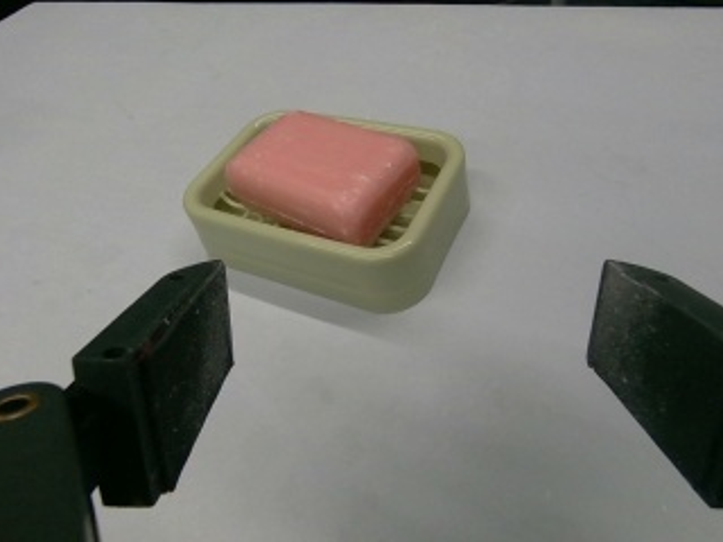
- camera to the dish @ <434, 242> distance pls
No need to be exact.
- 8 inches
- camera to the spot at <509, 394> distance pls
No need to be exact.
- 7 inches
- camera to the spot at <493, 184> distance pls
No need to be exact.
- 10 inches
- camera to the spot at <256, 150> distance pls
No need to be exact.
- 9 inches
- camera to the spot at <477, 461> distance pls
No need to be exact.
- 7 inches
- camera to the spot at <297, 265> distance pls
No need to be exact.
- 8 inches
